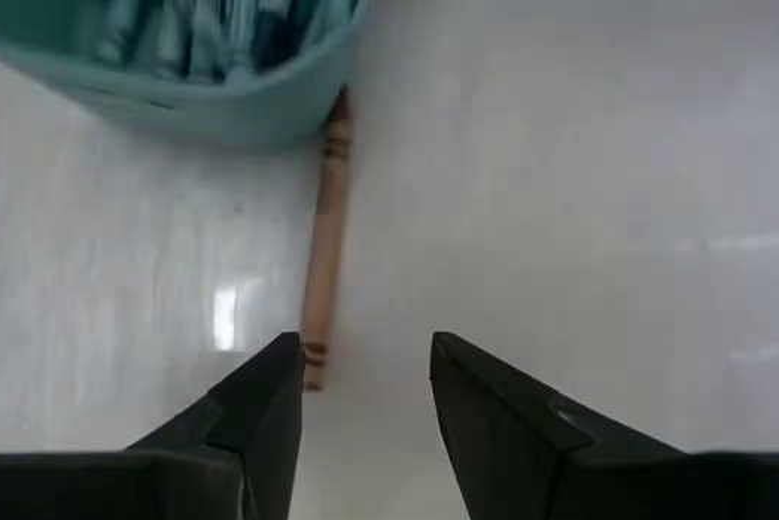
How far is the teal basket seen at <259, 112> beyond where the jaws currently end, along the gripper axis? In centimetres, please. 2.4 centimetres
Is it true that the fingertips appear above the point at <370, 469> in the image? yes
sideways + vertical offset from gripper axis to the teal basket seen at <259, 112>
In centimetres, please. left 2.5 centimetres, up 5.2 centimetres
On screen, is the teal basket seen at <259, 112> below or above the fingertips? above
